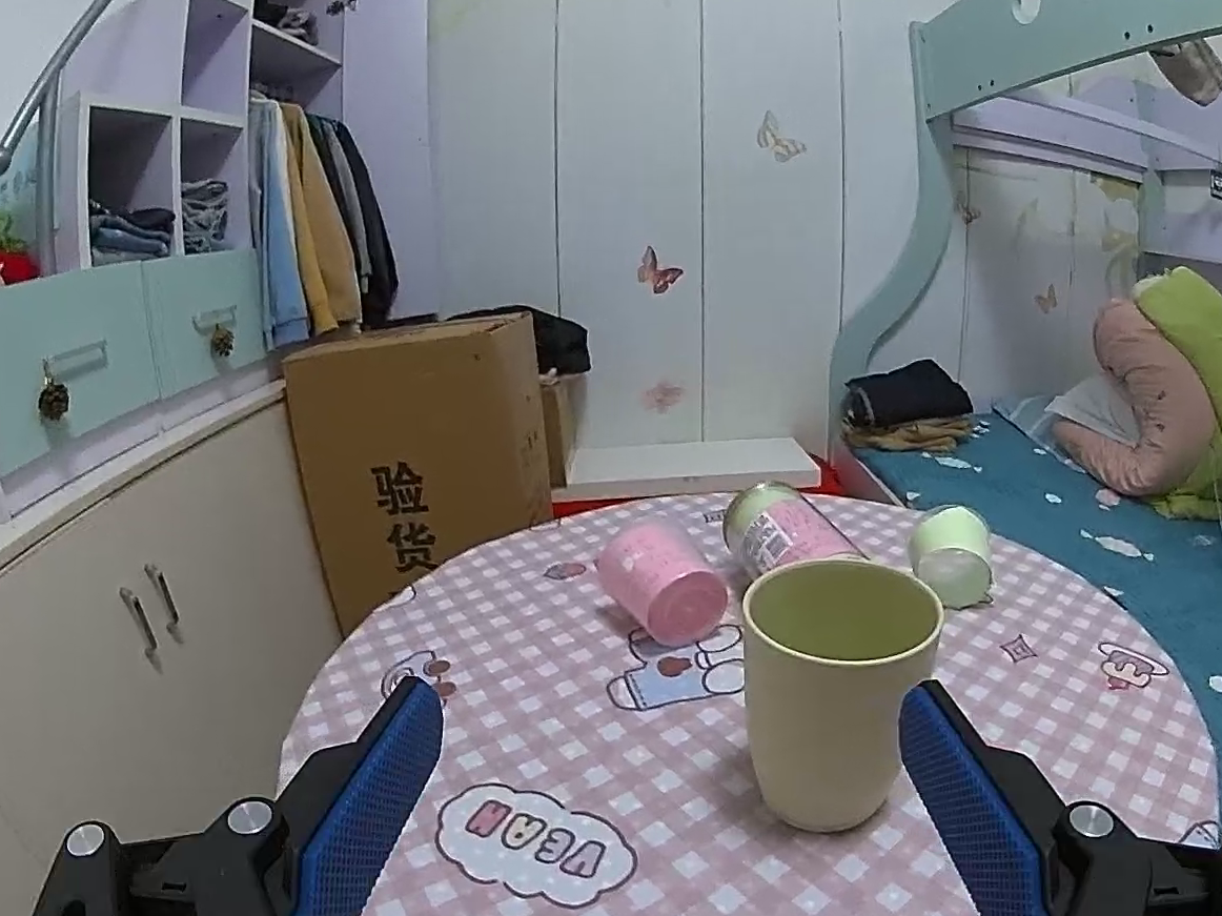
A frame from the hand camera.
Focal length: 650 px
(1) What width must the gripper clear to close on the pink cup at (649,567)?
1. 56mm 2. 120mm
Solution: 1.
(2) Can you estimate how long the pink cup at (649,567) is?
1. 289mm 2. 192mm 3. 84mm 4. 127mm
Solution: 3.
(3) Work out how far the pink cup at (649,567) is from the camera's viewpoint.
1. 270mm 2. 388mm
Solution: 2.
